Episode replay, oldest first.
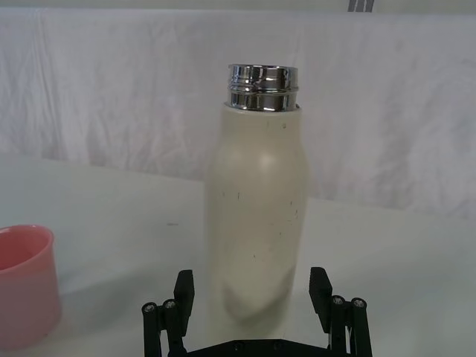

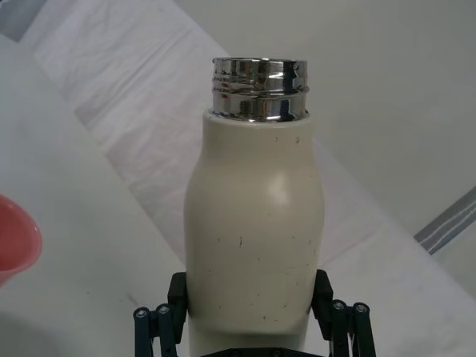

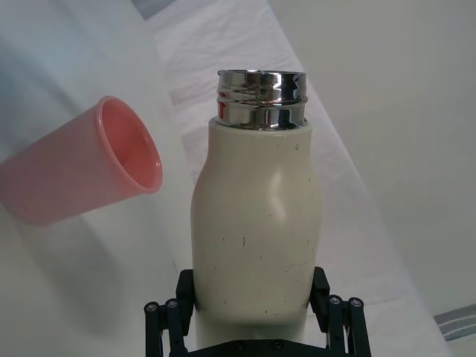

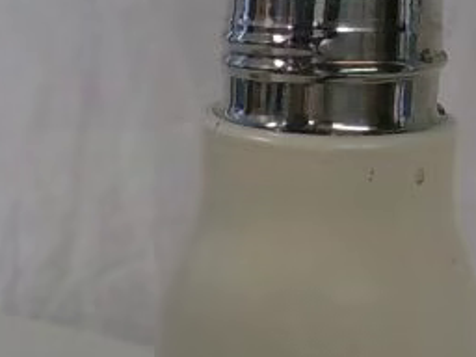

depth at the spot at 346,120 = 0.121m
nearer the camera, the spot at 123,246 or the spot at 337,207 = The spot at 337,207
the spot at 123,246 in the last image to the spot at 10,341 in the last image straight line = 0.120m
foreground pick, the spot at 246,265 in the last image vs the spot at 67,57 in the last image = The spot at 246,265 in the last image
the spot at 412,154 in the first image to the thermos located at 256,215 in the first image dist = 0.477m
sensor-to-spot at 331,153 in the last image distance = 0.120m
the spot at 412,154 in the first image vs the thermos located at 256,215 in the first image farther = The spot at 412,154 in the first image
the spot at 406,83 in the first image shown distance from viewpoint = 0.484m
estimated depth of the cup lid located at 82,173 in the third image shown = 0.164m
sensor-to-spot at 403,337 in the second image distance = 0.477m
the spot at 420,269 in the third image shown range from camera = 0.684m
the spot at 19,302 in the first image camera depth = 0.224m
